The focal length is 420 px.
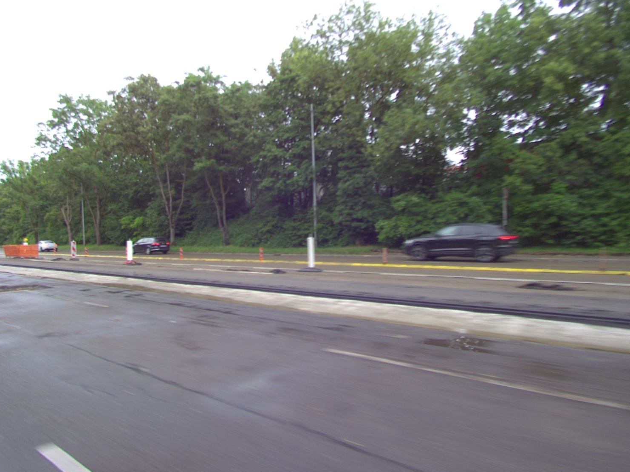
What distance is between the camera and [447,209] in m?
23.7

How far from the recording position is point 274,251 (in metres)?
31.6

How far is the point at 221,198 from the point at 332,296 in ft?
99.9

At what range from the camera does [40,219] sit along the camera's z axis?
65.2 meters

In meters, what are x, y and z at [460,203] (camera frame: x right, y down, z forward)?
(7.69, -1.70, 23.60)

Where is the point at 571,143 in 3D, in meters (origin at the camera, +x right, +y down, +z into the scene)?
(12.61, -4.46, 22.39)

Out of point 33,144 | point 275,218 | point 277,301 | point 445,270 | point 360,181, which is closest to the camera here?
point 277,301

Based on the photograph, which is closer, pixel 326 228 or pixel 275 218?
pixel 326 228

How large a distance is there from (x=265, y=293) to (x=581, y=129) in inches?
717

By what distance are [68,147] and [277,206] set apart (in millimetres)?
25781

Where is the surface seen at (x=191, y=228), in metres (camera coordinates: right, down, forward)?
(-12.80, -0.71, 42.96)

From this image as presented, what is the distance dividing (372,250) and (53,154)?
3864 centimetres

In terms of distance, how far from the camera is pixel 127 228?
4337cm

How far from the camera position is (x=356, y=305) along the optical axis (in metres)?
9.36

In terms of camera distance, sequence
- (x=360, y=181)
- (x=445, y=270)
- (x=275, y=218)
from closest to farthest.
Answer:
(x=445, y=270)
(x=360, y=181)
(x=275, y=218)

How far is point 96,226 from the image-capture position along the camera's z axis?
48231 mm

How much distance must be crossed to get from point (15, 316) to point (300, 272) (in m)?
9.58

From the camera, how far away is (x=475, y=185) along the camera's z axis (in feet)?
84.7

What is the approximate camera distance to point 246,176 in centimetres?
4426

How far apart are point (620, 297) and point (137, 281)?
1416cm

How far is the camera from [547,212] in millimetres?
21485

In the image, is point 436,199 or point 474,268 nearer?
point 474,268

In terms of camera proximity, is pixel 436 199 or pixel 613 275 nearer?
pixel 613 275
